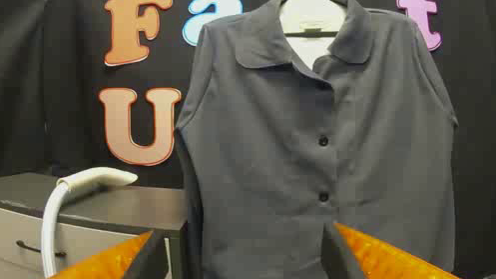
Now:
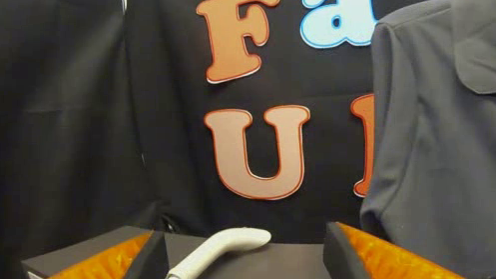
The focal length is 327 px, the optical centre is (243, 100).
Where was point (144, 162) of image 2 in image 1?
[44, 128]
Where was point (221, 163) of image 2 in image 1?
[108, 131]
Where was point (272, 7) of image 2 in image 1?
[165, 10]
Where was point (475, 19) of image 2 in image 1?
[256, 25]
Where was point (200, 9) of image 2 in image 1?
[108, 5]
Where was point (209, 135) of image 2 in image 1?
[101, 107]
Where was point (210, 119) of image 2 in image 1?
[103, 95]
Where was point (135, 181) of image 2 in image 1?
[36, 143]
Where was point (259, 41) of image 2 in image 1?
[150, 36]
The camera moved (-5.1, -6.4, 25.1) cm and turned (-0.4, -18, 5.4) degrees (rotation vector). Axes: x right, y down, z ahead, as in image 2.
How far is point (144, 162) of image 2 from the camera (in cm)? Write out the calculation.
Same point in image 1: (44, 128)
Lens distortion: too large to triangulate
Estimated depth: about 104.1 cm
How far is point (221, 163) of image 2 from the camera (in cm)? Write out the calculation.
Same point in image 1: (108, 131)
Lens distortion: too large to triangulate
Estimated depth: about 97.5 cm
